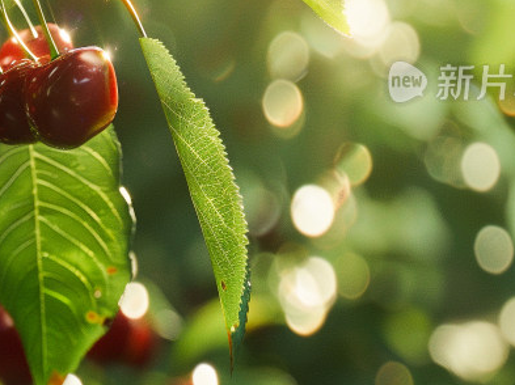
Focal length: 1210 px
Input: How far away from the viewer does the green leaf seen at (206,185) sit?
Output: 267 mm
